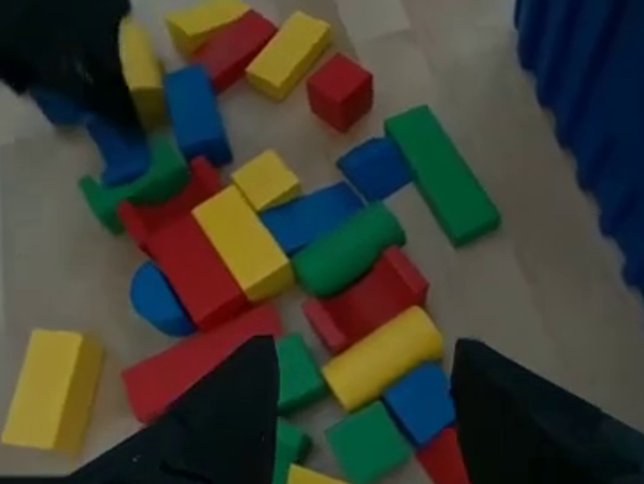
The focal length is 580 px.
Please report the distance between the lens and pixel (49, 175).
Close to 383 millimetres.
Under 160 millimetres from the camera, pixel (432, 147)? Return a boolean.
false
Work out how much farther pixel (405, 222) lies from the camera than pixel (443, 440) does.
Close to 77 millimetres.
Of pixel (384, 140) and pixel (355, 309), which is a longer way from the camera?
Looks like pixel (384, 140).
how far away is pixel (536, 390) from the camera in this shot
Pixel (536, 390) sits about 82 millimetres away.
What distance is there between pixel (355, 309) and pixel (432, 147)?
It comes to 112 millimetres.
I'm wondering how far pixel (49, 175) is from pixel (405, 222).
238 millimetres or so.
